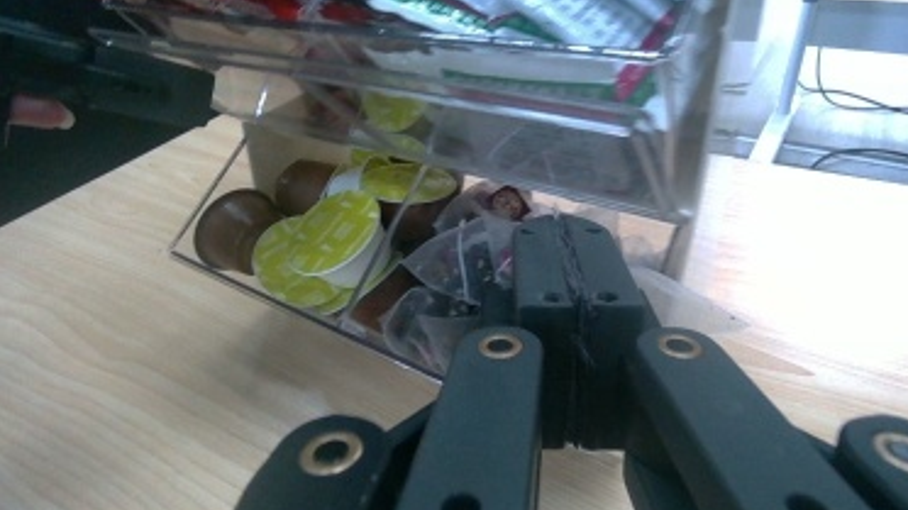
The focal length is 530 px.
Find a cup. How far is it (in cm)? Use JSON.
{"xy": [240, 213], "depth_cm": 30.1}
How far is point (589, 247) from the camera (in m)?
0.098
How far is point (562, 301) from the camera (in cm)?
8.2
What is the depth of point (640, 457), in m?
0.073
